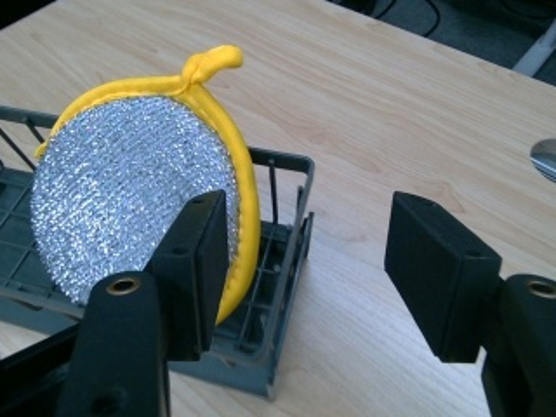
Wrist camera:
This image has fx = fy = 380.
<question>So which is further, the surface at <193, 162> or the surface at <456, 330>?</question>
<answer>the surface at <193, 162></answer>
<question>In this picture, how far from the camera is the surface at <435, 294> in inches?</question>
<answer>around 3.2 inches</answer>
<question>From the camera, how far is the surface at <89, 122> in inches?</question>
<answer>around 6.2 inches</answer>
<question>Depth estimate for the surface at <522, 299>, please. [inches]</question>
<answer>around 2.6 inches</answer>
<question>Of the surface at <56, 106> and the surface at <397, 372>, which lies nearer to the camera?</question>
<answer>the surface at <397, 372></answer>
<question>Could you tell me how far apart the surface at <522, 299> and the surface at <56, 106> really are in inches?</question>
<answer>around 15.4 inches</answer>
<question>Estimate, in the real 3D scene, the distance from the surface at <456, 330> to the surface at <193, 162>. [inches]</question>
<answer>around 4.4 inches</answer>
